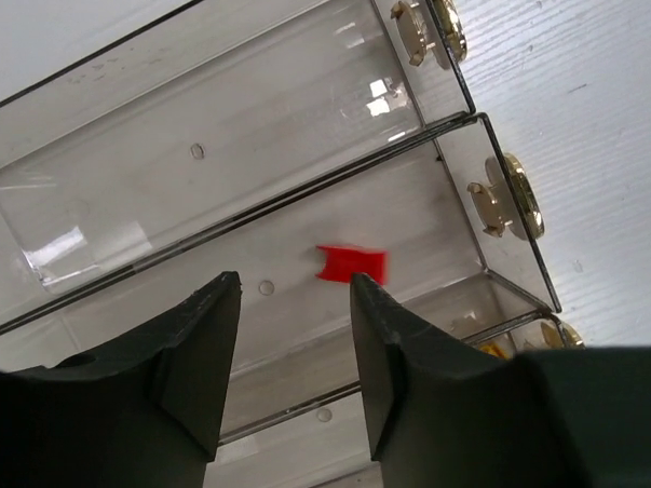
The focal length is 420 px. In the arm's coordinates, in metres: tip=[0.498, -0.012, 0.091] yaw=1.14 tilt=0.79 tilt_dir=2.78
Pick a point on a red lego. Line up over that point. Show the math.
Red lego: at (351, 265)
Where the gripper would land: (306, 252)
Gap right in the image ≈ 0.024 m
Gap up in the image ≈ -0.006 m
Image right, in the arm's axes = (cos(yaw), sin(yaw)) = (cos(1.14), sin(1.14)) = (0.418, 0.909)
Image up, in the arm's axes = (-sin(yaw), cos(yaw)) = (-0.909, 0.418)
Move = gap right × image right + gap up × image up = 0.024 × (0.418, 0.909) + (-0.006) × (-0.909, 0.418) = (0.015, 0.019) m
Target = tip + move = (0.498, -0.012) + (0.015, 0.019) = (0.513, 0.007) m
Length of the move = √(0.015² + 0.019²) = 0.024 m
Lined up before the move (within 0.02 m)? 0.024 ≥ 0.02, so no
